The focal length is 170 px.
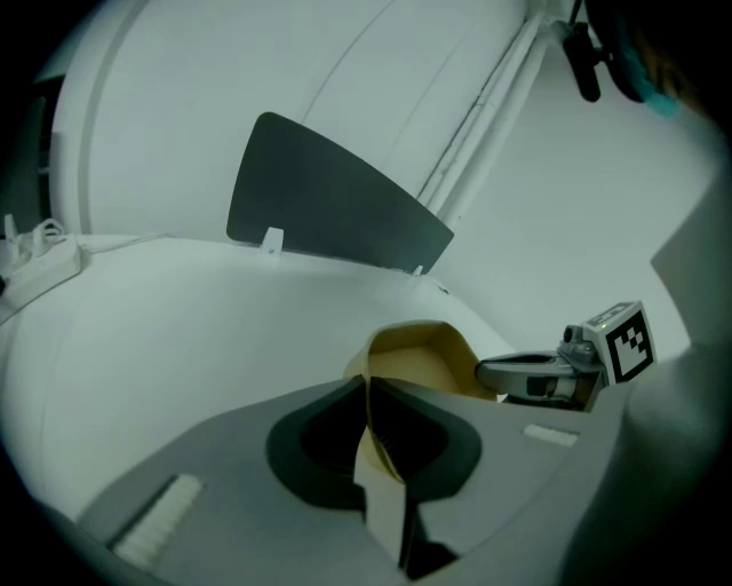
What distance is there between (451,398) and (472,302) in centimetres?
90.4

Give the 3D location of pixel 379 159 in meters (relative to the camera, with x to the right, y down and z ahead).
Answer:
(0.041, -0.409, 0.448)

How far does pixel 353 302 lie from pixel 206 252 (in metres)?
0.297

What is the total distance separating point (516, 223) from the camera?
632 millimetres

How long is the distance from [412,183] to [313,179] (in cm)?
44.9

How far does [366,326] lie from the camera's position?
30.6cm

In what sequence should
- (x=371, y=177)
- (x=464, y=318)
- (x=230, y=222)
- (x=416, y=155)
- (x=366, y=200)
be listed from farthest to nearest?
(x=464, y=318), (x=416, y=155), (x=366, y=200), (x=371, y=177), (x=230, y=222)

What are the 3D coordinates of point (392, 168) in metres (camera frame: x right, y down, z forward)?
(0.090, -0.414, 0.495)

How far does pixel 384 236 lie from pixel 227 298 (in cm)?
43.0

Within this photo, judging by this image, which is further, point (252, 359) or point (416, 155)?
point (416, 155)

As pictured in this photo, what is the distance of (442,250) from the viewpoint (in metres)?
0.748

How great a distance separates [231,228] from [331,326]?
0.261m

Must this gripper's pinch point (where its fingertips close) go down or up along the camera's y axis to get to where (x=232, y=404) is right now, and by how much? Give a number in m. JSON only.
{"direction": "down", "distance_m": 0.047}

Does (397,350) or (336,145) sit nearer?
(397,350)

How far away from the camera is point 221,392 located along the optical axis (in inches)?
4.65

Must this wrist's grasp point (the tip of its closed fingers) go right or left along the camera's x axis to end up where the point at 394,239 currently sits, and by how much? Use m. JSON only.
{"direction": "right", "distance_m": 0.082}

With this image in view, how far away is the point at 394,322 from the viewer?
1.195 ft

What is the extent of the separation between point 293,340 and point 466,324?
1.991 feet

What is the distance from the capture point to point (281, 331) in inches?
8.26

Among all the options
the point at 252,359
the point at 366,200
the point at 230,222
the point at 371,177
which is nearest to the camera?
the point at 252,359

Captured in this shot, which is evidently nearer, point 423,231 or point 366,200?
point 366,200

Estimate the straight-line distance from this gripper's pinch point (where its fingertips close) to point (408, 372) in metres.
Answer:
0.079

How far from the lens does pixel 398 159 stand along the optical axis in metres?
0.482

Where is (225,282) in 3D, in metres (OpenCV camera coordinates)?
(-0.211, -0.017, 0.218)

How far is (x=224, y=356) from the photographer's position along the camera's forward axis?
0.145m

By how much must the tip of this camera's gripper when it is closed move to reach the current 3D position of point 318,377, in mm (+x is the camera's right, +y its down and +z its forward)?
(-63, 44, 76)

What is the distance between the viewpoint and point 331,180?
307mm
